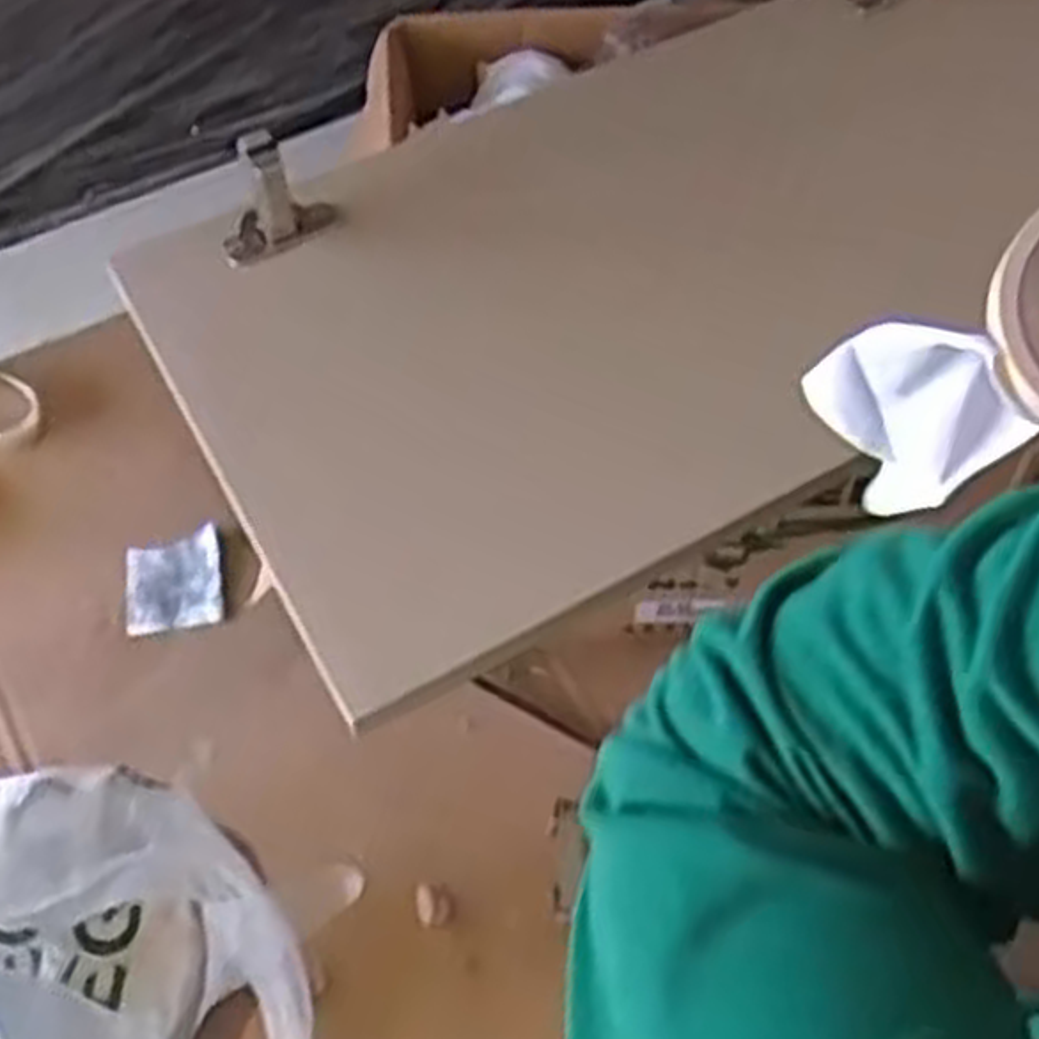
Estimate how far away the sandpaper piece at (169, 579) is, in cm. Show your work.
Edge pixels: (203, 525), (203, 629)
True size ≈ 6.5 cm
Apparent size = 629 - 525 = 104 px
Focal length ≈ 1380 px
Depth = focal length × true size / apparent size = 1380 × 6.5 / 104 = 86.2 cm
